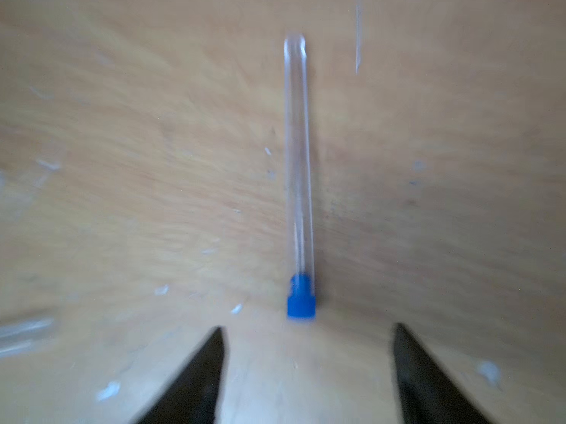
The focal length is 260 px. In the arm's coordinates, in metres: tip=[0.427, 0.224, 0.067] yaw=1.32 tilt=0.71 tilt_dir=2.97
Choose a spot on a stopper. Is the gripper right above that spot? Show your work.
Stopper: pixel (301, 297)
Spot straight below the gripper: (310, 315)
Error right in the picture ~ -0.005 m
Error up in the picture ~ 0.009 m
Picture right, in the arm's axes = (cos(yaw), sin(yaw)) = (cos(1.32), sin(1.32)) = (0.248, 0.969)
Picture up, in the arm's axes = (-sin(yaw), cos(yaw)) = (-0.969, 0.248)
Move = error right * picture right + error up * picture up = -0.005 * (0.248, 0.969) + 0.009 * (-0.969, 0.248) = (-0.010, -0.003) m
Goal = tip + move = (0.427, 0.224) + (-0.010, -0.003) = (0.417, 0.221) m
Distance to move = sqrt((-0.010)**2 + (-0.003)**2) = 0.010 m
Lined up (within 0.02 m)? 0.010 < 0.02, so yes
